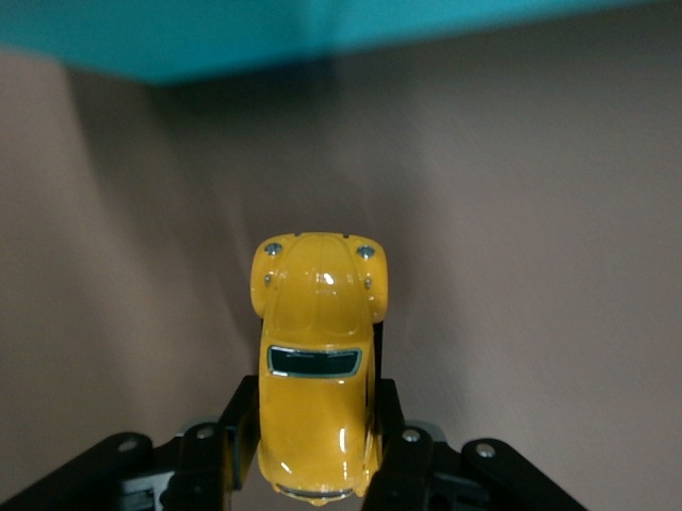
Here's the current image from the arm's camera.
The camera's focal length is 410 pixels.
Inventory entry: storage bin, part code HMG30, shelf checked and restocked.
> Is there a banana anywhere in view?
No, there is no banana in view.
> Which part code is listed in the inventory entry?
HMG30
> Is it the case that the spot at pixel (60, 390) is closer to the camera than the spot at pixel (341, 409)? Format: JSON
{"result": false}
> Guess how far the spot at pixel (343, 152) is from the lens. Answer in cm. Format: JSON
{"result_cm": 16}
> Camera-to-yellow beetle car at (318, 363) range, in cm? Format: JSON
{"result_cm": 13}
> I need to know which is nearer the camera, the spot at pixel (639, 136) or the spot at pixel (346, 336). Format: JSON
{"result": "spot at pixel (346, 336)"}
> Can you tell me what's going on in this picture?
A shiny yellow toy car sits between the black jaws of a gripper above a plain greyish-brown surface, with a blurry teal object at the top.
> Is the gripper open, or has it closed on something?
It is closed on the item between its jaws.
